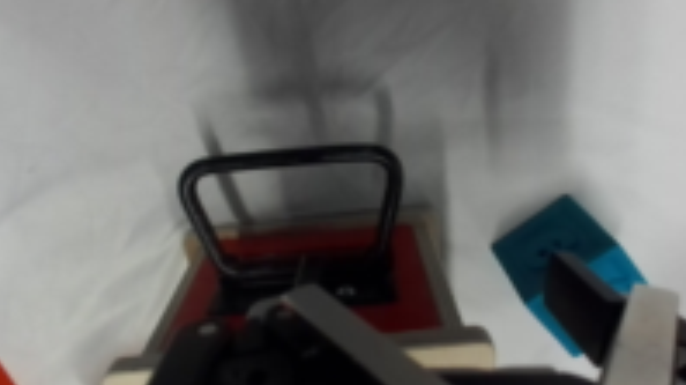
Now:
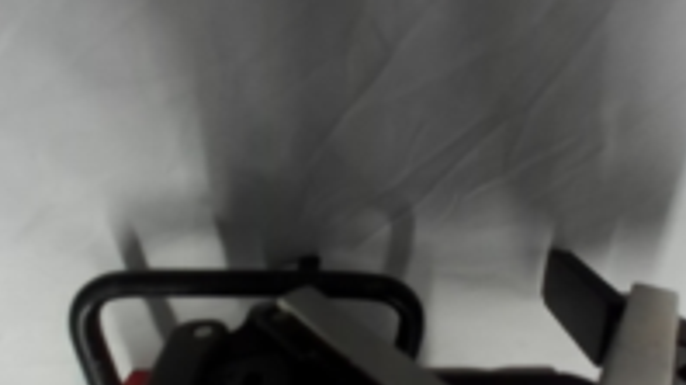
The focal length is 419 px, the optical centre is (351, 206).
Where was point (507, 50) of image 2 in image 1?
out of view
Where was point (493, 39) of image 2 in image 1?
out of view
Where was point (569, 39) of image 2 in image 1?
out of view
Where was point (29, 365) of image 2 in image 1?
[117, 129]
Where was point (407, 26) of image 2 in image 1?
out of view
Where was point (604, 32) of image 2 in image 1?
out of view
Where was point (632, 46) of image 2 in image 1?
out of view
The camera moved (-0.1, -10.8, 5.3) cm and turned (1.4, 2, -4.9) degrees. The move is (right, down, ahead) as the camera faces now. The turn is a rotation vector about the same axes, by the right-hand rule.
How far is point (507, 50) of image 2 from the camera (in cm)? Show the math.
Match in image 1: out of view, so can't triangulate
Depth ≈ 11.9 cm
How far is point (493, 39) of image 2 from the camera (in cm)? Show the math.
Match in image 1: out of view, so can't triangulate
Depth ≈ 11.8 cm
